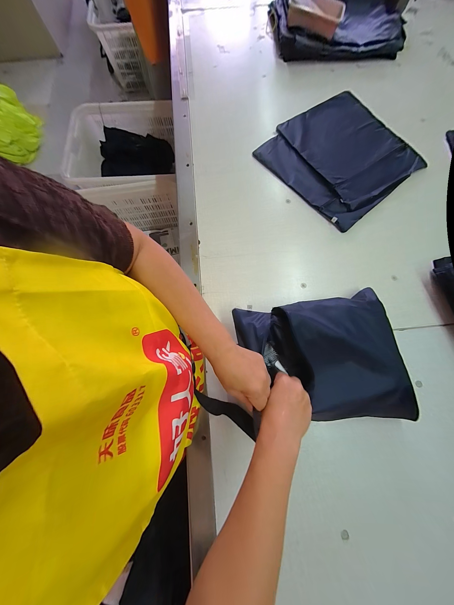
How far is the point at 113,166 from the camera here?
1.36 metres

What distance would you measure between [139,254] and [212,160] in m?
0.47

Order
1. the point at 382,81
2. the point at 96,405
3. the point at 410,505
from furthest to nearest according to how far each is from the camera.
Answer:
the point at 382,81, the point at 410,505, the point at 96,405

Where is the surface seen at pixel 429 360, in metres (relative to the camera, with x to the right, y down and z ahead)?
(0.461, 0.132, 0.437)

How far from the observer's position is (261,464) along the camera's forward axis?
236mm

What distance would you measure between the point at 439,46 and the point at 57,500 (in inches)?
55.31

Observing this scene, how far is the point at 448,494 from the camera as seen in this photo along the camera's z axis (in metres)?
0.37

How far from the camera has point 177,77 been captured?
61.8 centimetres

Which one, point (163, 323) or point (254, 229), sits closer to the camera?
point (163, 323)

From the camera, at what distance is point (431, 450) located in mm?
399

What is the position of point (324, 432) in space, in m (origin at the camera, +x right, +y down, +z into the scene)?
(0.202, 0.269, 0.397)

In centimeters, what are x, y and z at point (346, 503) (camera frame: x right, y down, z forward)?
(23.2, 39.2, 37.4)

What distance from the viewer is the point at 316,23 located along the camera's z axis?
62.3 centimetres

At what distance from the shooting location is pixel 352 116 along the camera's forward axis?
58.5 centimetres

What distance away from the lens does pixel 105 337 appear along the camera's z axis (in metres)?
0.16

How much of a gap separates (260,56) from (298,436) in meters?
1.09

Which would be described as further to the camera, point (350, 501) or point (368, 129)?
point (368, 129)

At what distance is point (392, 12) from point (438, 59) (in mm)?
220

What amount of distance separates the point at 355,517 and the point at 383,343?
333 mm

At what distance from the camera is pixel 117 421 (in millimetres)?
156

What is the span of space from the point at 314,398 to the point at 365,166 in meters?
0.62

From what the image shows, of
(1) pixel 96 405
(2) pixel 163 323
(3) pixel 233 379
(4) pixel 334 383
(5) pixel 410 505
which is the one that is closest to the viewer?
(1) pixel 96 405

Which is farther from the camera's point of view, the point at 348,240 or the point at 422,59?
the point at 422,59
